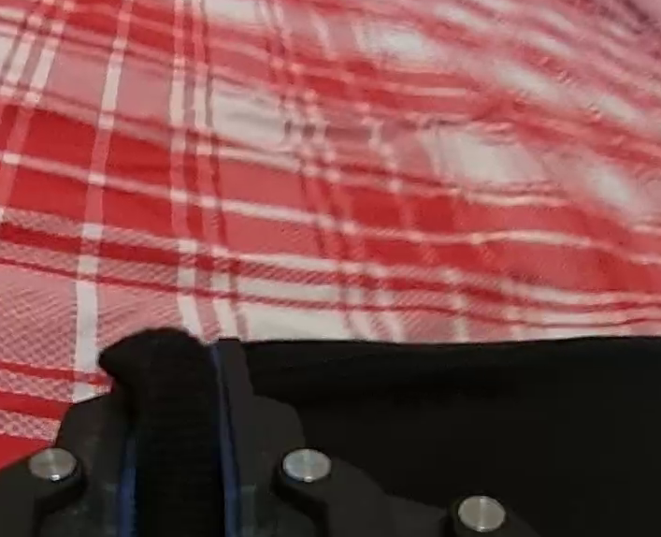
Please tell me the depth of pixel column 243, row 189 as seen from the camera. Reply in plain English.
Answer:
Looking through the camera, pixel column 243, row 189 is about 26.5 cm away.
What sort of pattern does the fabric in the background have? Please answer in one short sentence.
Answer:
It has a plaid pattern of crossing stripes and blocks.
How far into the scene is pixel column 210, row 31, counting from the camera? Reply in plain English.
Answer:
In camera coordinates, pixel column 210, row 31 has a depth of 37.3 cm.
Which object has the greater depth, pixel column 46, row 192 or pixel column 594, row 48? Reply in plain English.
Answer:
Of the pair pixel column 46, row 192 and pixel column 594, row 48, the one farther out is pixel column 594, row 48.
Compared with the red plaid bed seen at column 8, row 152, is pixel column 191, row 425 closer to the camera? Reply YES or NO.
Answer:
YES.
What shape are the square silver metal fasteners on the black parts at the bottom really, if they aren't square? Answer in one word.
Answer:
Round
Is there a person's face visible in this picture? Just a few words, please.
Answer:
No, no face is visible.
